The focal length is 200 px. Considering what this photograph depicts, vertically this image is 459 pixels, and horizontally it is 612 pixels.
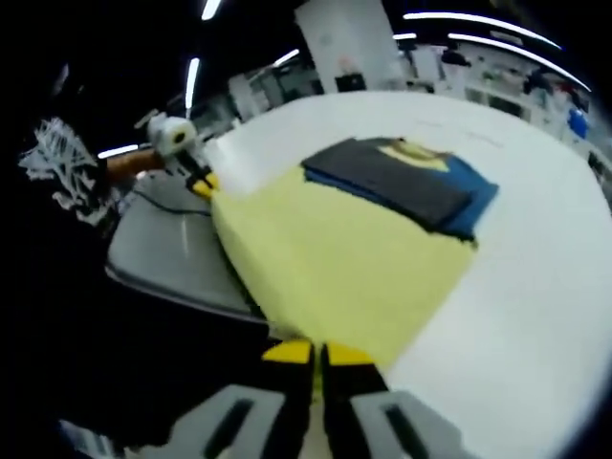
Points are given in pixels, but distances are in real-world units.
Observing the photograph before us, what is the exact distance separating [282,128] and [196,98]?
5387 mm

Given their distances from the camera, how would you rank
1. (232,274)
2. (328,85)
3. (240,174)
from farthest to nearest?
(328,85)
(240,174)
(232,274)

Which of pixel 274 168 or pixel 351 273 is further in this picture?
pixel 274 168

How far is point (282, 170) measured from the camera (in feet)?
1.362

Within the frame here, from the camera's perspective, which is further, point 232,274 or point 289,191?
point 289,191

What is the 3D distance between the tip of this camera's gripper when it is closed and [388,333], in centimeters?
4.8

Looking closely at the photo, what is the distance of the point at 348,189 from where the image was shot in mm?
286

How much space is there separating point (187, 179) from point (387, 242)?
1.075 ft

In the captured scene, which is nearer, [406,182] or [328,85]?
[406,182]

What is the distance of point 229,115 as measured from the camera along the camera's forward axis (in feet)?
14.120

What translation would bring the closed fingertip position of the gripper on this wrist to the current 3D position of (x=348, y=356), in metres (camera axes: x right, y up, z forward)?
(0.007, -0.001, -0.035)

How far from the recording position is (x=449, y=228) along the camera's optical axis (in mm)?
186

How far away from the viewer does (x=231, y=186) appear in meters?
0.449

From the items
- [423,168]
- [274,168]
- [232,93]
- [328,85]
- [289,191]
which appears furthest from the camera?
[232,93]

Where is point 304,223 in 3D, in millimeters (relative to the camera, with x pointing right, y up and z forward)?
(-13, 32, 267)

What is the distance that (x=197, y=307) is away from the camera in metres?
0.138

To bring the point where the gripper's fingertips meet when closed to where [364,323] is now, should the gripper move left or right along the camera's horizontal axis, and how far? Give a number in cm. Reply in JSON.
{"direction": "right", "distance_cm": 2.9}

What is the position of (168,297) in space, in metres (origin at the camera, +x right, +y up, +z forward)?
(-0.111, -0.039, 0.121)

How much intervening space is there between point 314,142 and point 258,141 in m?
0.352

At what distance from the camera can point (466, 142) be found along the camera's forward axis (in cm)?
31.0

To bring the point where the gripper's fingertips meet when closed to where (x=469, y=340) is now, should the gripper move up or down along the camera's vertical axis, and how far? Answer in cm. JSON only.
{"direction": "down", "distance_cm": 2.2}

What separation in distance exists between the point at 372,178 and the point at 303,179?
0.423 feet

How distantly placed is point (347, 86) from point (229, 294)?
296.3cm

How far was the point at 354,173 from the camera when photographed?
306 millimetres

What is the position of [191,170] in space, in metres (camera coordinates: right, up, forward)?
(-0.219, 0.137, 0.292)

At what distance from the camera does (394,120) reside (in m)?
0.481

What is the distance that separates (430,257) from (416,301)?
0.055 meters
